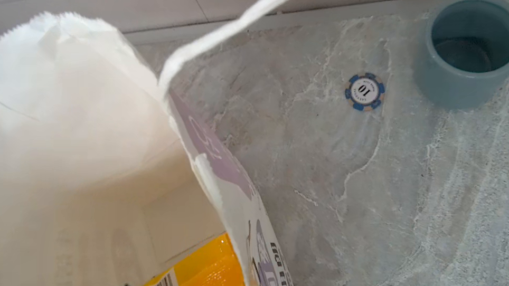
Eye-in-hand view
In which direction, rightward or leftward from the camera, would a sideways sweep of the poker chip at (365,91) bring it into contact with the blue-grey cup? Rightward.
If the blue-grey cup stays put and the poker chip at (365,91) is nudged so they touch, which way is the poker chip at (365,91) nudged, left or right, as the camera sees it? Right.
